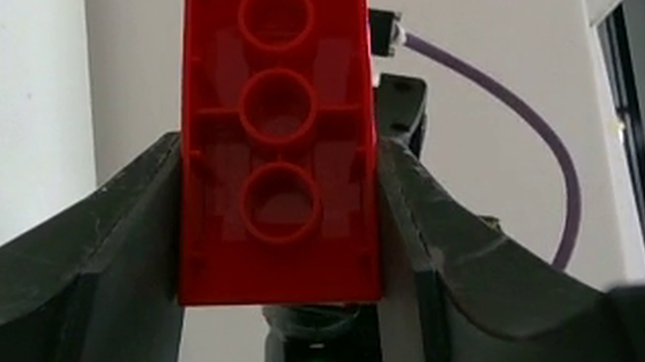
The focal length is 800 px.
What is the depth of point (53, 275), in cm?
8.2
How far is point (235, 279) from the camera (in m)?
0.125
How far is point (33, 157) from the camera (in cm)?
62.7
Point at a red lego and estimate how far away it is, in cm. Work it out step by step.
Position in the image: (277, 114)
Endpoints: (181, 118), (372, 115)
Size in pixels = sqrt((372 - 181)**2 + (118 - 115)**2) = 191 px
Actual size ~ 3.1 cm
Distance = focal length * actual size / size in pixels = 800 * 3.1 / 191 = 13.0 cm
